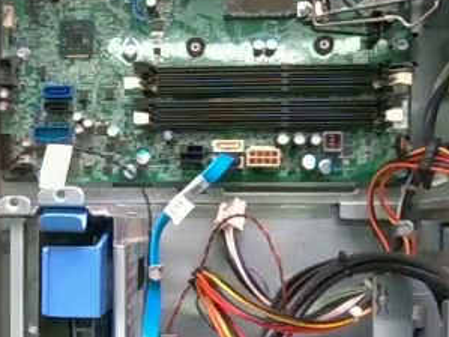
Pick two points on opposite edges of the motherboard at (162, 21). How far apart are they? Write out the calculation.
Physical size ≈ 24.6 cm
Endpoints: (2, 21), (419, 21)
Size in the image = 419 − 2 = 417 px
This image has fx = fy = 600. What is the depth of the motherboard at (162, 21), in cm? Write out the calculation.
Distance from the camera = focal length × physical size ÷ size in the image = 600 × 24.6 ÷ 417 = 35.4 cm
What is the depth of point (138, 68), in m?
0.34
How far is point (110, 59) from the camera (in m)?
0.36
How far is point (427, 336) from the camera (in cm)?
30.4
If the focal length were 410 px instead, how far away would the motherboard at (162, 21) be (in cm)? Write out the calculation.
Distance from the camera = focal length × physical size ÷ size in the image = 410 × 24.6 ÷ 417 = 24.2 cm
